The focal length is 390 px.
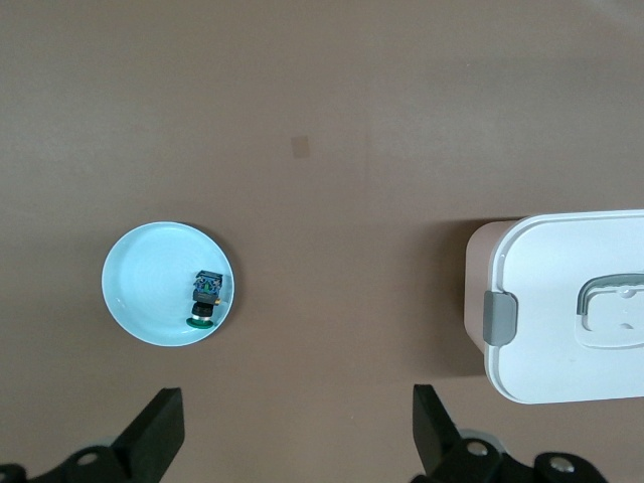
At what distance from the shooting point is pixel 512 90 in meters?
0.56

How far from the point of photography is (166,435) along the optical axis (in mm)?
134

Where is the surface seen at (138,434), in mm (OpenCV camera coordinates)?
(-56, 56, 116)

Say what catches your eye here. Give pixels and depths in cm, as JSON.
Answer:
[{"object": "box", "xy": [564, 307], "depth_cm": 45.2}]

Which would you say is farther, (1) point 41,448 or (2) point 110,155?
(1) point 41,448

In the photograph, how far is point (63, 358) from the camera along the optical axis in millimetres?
577

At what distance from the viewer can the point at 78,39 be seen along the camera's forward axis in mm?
508

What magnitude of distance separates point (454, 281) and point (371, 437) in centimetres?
28.8

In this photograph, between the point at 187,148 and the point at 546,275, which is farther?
the point at 187,148

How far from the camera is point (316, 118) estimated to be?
545 mm

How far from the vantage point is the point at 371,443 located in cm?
63.6

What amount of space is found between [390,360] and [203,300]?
11.84 inches

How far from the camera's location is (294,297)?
58.6cm

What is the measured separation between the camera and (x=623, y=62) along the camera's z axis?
22.12 inches

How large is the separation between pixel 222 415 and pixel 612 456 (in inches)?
26.27

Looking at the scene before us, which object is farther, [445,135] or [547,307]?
[445,135]

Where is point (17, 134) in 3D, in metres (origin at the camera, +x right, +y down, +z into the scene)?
(-0.415, -0.151, 0.522)

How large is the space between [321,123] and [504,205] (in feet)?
0.98
